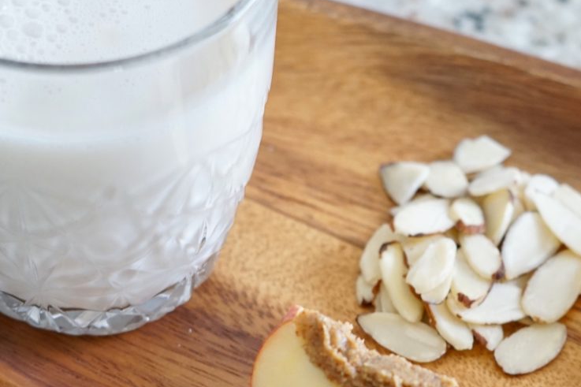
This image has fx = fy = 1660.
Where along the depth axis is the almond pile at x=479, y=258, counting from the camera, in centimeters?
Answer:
37.6cm.
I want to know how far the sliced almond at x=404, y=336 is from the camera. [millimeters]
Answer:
362mm.
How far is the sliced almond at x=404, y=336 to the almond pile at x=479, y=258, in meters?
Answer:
0.028m.
